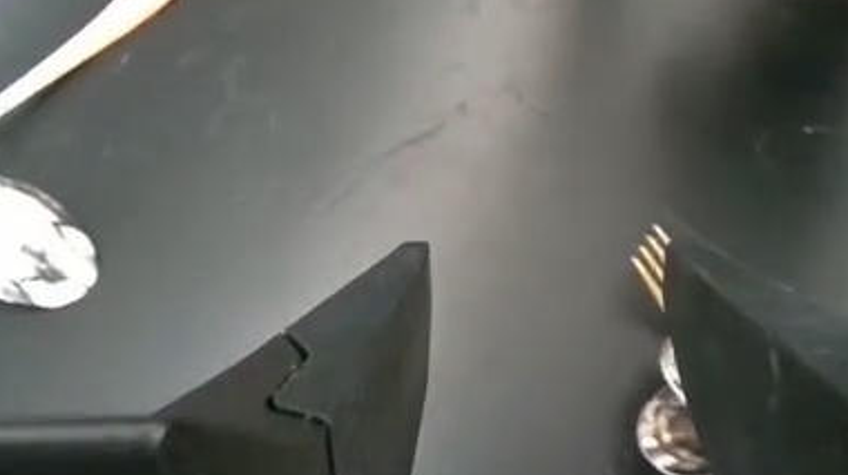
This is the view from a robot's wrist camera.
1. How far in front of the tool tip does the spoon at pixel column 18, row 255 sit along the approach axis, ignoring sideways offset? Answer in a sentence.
The forward distance from the fingertips along the gripper's pointing direction to the spoon at pixel column 18, row 255 is 14.9cm.
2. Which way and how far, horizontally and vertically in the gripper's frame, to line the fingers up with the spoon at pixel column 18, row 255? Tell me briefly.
You'd move 19.0cm left and 7.8cm down.
